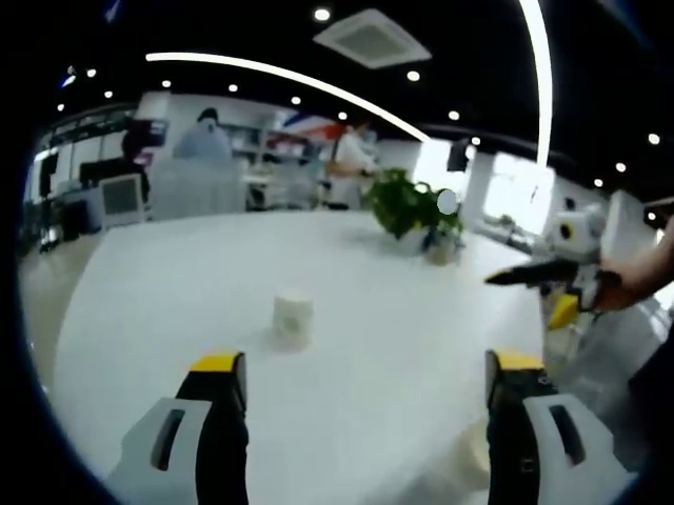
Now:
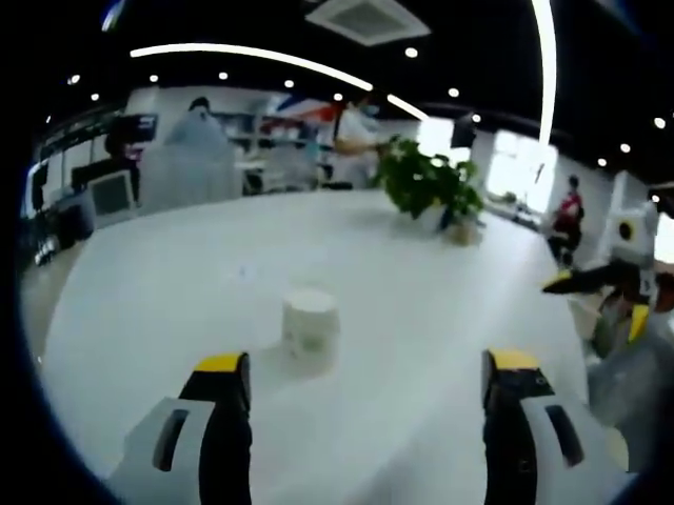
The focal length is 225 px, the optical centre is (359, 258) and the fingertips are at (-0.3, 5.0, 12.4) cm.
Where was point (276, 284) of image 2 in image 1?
[270, 290]
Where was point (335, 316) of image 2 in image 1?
[323, 322]
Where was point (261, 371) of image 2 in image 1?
[257, 370]
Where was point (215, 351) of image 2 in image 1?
[212, 351]
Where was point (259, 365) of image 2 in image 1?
[255, 364]
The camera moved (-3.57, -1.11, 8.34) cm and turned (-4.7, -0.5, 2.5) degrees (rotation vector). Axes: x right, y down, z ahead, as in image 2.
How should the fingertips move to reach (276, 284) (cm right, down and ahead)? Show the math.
In image 1: (270, 290)
Lens distortion: too large to triangulate
Estimated depth: about 34.8 cm
Right of the camera: about -13.6 cm
Down from the camera: about 4.2 cm
Offset = (right, down, depth) - fingertips = (-13.6, 4.2, 34.8) - (-0.3, 5.0, 12.4) = (-13.3, -0.8, 22.4) cm
Between the fingers? no
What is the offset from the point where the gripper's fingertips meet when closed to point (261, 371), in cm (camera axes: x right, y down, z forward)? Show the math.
In image 1: (257, 370)
Lens distortion: too large to triangulate
Estimated depth: about 19.9 cm
Right of the camera: about -10.3 cm
Down from the camera: about 12.0 cm
Offset = (right, down, depth) - fingertips = (-10.3, 12.0, 19.9) - (-0.3, 5.0, 12.4) = (-10.0, 7.0, 7.5) cm
Between the fingers? no
